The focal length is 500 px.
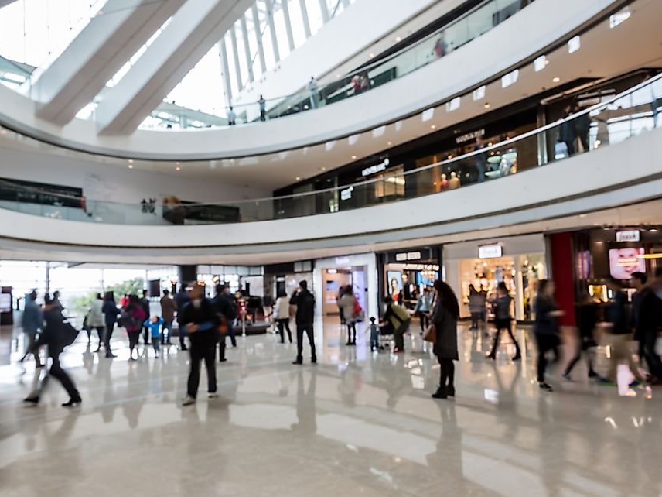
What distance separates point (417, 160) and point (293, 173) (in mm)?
7762

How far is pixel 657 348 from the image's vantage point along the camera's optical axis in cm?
763

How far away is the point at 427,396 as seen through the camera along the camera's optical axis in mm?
7039

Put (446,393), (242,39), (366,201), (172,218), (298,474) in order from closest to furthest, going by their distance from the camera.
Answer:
(298,474) < (446,393) < (366,201) < (172,218) < (242,39)

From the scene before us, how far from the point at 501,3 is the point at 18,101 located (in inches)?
665

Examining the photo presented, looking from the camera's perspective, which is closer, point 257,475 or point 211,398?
point 257,475

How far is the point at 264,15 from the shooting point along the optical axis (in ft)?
119

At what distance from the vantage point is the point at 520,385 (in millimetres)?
7683

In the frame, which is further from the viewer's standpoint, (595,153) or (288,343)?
(288,343)

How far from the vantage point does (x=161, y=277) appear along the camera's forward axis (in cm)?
2954

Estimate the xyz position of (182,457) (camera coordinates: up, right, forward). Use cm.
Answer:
(-194, -139, 472)

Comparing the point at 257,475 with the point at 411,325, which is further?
the point at 411,325

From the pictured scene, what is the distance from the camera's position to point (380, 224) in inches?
742

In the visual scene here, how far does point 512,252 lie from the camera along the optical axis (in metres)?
18.3

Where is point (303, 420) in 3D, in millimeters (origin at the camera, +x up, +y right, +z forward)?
(-2012, -320, 5907)

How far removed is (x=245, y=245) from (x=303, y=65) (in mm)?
12349

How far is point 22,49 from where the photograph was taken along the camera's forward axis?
54.3ft

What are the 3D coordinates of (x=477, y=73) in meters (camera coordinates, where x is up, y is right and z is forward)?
(5.45, 4.59, 15.74)

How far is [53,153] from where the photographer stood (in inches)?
892

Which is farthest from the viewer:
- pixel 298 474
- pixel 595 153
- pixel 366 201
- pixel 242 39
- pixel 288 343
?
pixel 242 39

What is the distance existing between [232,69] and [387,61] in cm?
2403

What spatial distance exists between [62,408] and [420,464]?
5.12 metres

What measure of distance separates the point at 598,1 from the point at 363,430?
1125 cm
